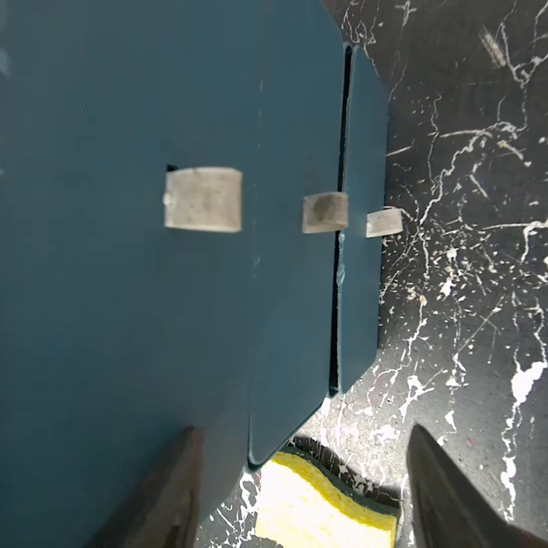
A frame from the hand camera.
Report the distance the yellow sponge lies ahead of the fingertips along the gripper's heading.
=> 84 mm.
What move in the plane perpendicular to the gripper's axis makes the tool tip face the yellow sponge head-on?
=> Right: 3 mm; down: 192 mm.
